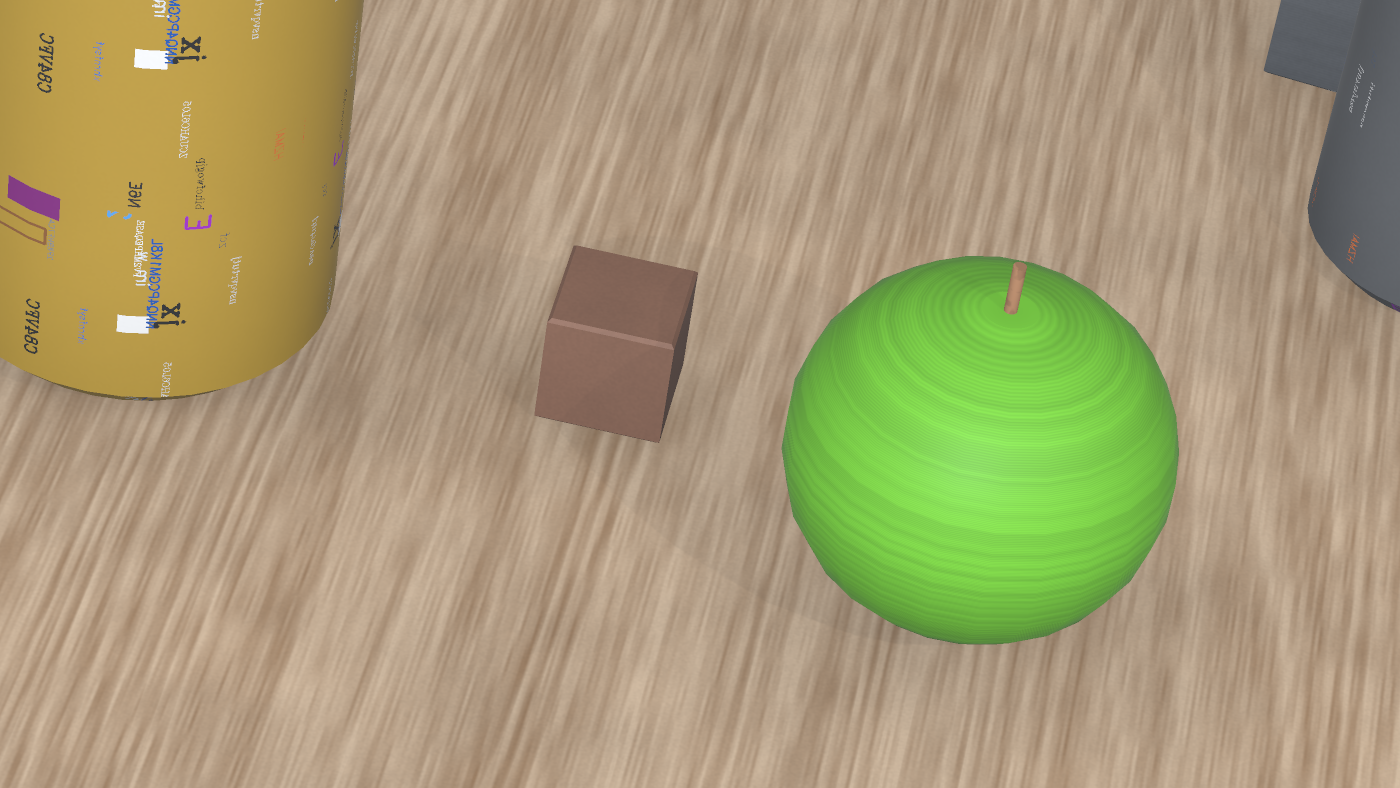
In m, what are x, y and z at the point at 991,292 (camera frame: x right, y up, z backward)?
(0.053, 0.018, -0.890)

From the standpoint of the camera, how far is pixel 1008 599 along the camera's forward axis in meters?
0.883

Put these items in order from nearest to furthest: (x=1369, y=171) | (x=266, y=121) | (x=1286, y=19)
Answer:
(x=266, y=121)
(x=1369, y=171)
(x=1286, y=19)

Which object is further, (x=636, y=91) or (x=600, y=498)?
(x=636, y=91)

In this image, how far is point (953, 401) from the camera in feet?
2.867

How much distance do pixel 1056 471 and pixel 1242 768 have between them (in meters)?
0.071

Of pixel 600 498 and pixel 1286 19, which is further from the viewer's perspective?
pixel 1286 19

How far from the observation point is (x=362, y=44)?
40.80 inches

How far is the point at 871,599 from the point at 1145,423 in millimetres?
59

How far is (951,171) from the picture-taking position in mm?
1029

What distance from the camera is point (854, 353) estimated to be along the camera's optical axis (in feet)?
2.912

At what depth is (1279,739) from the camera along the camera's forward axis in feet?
2.979

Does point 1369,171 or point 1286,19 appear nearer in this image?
point 1369,171

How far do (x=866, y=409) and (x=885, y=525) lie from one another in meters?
0.021

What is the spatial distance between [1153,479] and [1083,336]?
29mm

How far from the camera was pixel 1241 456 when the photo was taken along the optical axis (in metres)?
0.969

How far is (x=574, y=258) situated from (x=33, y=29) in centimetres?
12.3

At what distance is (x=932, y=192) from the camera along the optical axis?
3.354ft

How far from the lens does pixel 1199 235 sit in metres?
1.023

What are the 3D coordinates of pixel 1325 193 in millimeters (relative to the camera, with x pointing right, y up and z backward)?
(129, 41, -1010)

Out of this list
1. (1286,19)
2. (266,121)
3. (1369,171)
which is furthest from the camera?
(1286,19)

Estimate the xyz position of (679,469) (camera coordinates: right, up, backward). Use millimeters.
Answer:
(-4, -15, -945)

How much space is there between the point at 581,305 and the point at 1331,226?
0.168 metres
